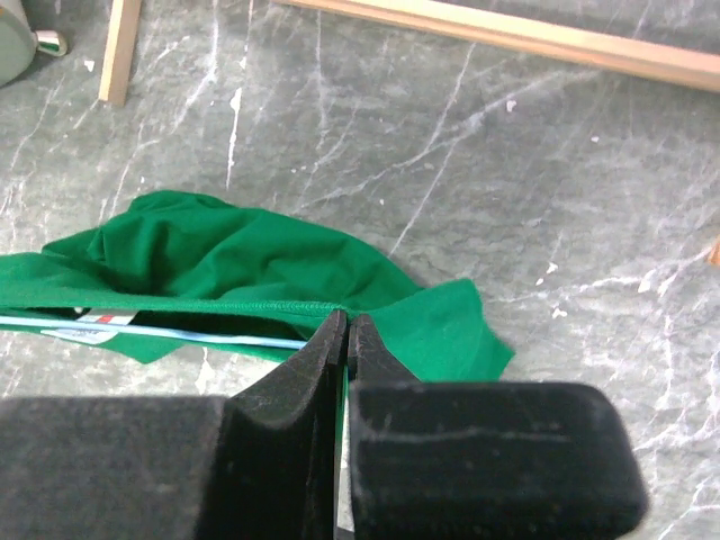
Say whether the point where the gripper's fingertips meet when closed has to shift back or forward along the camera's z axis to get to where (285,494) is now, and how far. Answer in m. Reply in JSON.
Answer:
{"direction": "back", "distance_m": 0.095}

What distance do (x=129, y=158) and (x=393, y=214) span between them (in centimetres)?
29.4

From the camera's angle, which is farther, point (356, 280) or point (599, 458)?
point (356, 280)

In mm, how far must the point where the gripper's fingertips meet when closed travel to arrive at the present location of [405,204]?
279

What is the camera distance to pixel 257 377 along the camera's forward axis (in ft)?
1.54

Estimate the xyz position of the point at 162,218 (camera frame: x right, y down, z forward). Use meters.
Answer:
(-0.195, -0.045, 0.416)

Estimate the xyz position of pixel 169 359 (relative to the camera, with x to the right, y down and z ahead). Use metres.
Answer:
(-0.223, 0.103, 0.492)

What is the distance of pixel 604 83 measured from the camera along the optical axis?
36.7 centimetres

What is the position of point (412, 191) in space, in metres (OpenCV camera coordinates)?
(0.041, -0.070, 0.412)

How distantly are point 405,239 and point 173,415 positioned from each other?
1.282ft

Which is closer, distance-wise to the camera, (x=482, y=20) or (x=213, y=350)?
(x=482, y=20)

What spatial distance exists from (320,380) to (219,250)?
0.33 metres

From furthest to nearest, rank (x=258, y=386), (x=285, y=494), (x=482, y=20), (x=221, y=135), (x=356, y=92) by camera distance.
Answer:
(x=221, y=135), (x=356, y=92), (x=482, y=20), (x=258, y=386), (x=285, y=494)

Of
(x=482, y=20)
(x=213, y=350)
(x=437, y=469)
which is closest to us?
(x=437, y=469)

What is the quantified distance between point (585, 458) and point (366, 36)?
43.6 cm

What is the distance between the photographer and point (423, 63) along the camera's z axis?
0.40 meters

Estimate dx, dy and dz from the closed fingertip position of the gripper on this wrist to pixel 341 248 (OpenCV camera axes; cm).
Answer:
(-2.1, -3.3, 24.3)

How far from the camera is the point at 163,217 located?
41.7cm

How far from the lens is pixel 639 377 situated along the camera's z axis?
0.39 m

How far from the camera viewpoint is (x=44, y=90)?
486 mm

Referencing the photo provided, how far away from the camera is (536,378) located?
408mm

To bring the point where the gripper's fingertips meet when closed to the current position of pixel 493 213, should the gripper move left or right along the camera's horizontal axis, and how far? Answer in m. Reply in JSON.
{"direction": "right", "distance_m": 0.116}

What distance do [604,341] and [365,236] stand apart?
0.777ft

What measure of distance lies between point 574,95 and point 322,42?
9.11 inches

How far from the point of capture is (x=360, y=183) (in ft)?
1.38

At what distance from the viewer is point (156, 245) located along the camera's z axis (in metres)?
0.42

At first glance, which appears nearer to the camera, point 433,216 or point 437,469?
point 437,469
